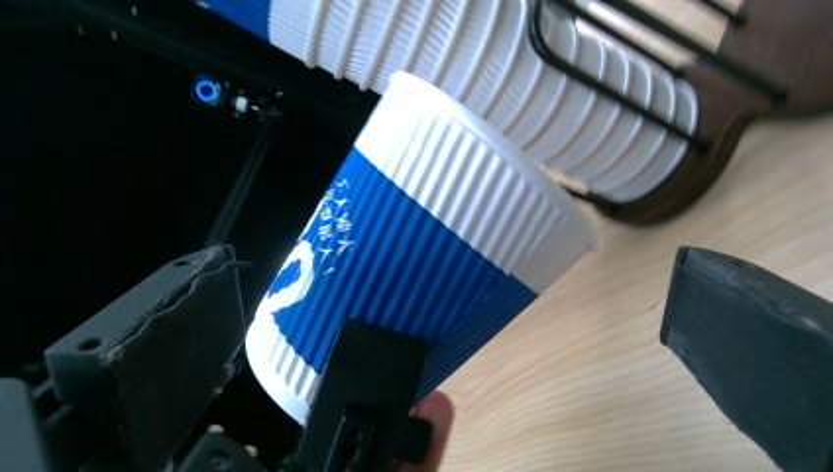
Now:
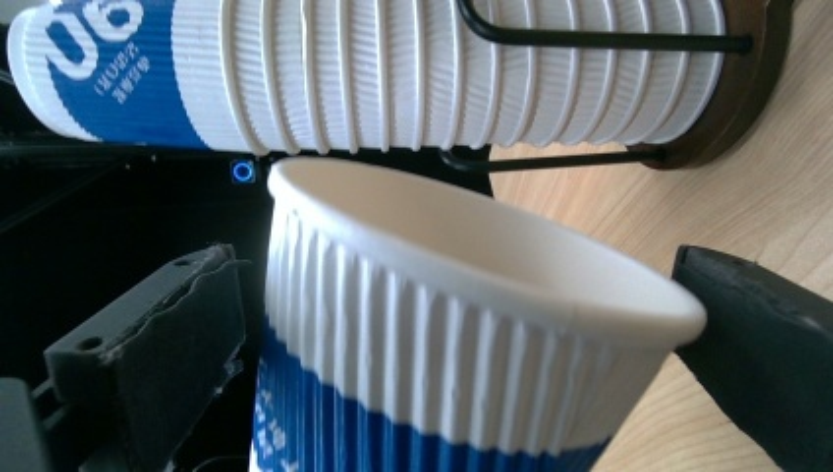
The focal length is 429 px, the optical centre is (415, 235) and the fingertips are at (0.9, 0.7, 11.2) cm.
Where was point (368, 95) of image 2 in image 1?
[430, 56]
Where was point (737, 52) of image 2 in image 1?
[698, 148]
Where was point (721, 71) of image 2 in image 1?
[682, 160]
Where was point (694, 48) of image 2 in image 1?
[673, 132]
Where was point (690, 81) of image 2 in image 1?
[660, 156]
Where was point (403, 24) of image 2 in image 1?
[480, 15]
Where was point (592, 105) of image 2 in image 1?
[586, 146]
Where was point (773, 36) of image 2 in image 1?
[721, 151]
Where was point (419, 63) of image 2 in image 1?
[480, 51]
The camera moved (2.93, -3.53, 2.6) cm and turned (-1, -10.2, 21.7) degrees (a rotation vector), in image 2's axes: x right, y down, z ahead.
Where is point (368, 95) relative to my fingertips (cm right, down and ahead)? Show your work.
Match in image 1: (430, 56)
Lens distortion: small
Without the rotation = (430, 56) rotated by (1, 10.2, -21.7) degrees = (436, 39)
Parallax in x = 436 - 368 = 68 px
Pixels from centre = 436 - 415 = 21 px
Depth = (focal length * move right - pixels from centre * move ahead) / parallax = (429 * 2.93 - 21 * 2.6) / 68 = (1256.97 - 54.6) / 68 = 1202.37 / 68 = 17.7 cm
Right of the camera = (x - centre x) * depth / focal length = (368 - 415) * 17.7 / 429 = -1.9 cm
Down from the camera = (y - centre y) * depth / focal length = (95 - 235) * 17.7 / 429 = -5.8 cm
From the fingertips = (right, down, depth) - fingertips = (-1.9, -5.8, 17.7) - (0.9, 0.7, 11.2) = (-2.8, -6.5, 6.5) cm
Between the fingers? no
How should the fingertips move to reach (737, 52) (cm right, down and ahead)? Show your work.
Match in image 1: (698, 148)
Lens distortion: small
Without the rotation = (698, 148) rotated by (1, 10.2, -21.7) degrees = (758, -1)
Parallax in y = -1 - 52 = -53 px
Pixels from centre = -1 - 235 = -236 px
Depth = (focal length * move down - pixels from centre * move ahead) / parallax = (429 * (-3.53) - (-236) * 2.6) / (-53) = (-1514.37 - (-613.6)) / (-53) = -900.77 / (-53) = 17.0 cm
Right of the camera ~ 13.0 cm
Down from the camera ~ -7.3 cm
From the fingertips = (right, down, depth) - fingertips = (13.0, -7.3, 17.0) - (0.9, 0.7, 11.2) = (12.1, -8.0, 5.8) cm
Between the fingers? no
